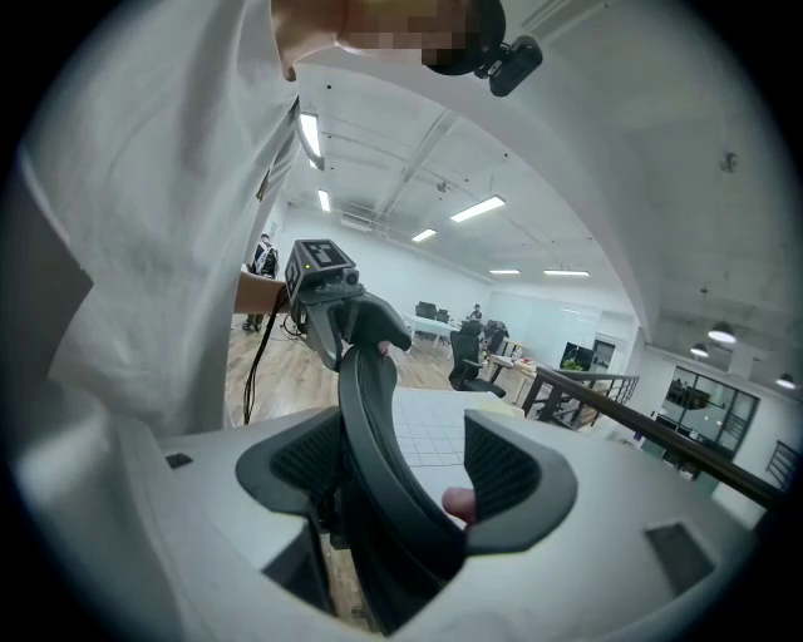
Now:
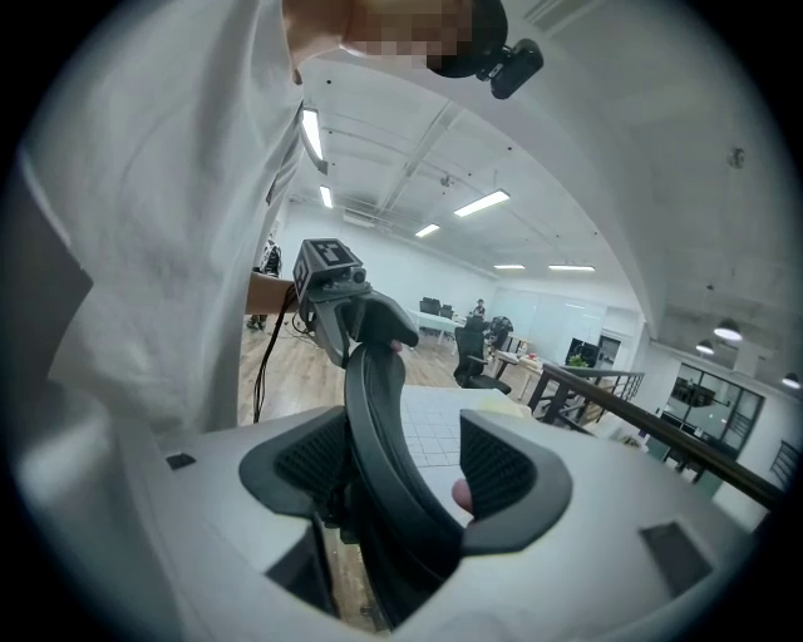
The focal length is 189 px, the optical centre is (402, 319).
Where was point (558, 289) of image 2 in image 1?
[553, 293]
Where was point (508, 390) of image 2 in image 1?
[503, 394]
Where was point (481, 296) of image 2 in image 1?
[477, 301]
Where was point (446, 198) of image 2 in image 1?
[442, 204]
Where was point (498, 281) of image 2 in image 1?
[494, 286]
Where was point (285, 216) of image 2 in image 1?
[283, 219]
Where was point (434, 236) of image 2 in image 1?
[431, 241]
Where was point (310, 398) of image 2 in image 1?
[305, 399]
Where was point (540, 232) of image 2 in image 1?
[535, 238]
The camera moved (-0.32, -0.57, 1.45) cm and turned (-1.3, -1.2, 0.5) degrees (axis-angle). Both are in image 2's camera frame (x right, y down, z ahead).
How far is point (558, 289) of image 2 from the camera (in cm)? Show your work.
In image 1: (553, 293)
Lens distortion: too large to triangulate
Depth ~ 425.8 cm
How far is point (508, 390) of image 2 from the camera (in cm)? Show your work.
In image 1: (503, 394)
Lens distortion: too large to triangulate
Depth ~ 184.8 cm
